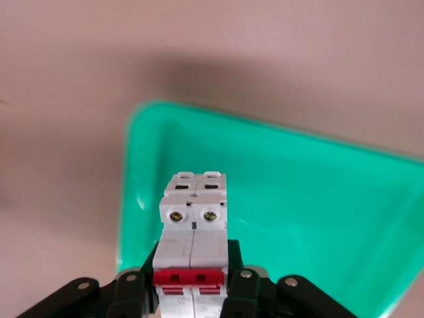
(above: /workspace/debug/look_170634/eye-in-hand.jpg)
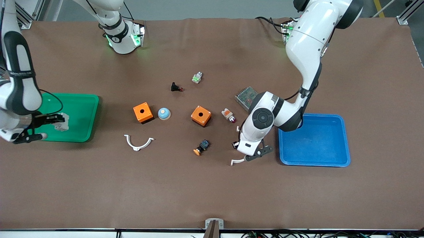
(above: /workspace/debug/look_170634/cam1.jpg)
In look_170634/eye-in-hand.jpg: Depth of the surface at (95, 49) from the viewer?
24.9 cm
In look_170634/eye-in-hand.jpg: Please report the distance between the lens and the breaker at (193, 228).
13.9 cm
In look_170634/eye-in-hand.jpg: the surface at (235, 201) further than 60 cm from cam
no
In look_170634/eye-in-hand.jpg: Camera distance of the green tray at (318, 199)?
28.3 cm
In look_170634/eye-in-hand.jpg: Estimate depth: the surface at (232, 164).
27.8 cm
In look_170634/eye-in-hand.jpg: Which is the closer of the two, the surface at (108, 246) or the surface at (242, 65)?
the surface at (242, 65)
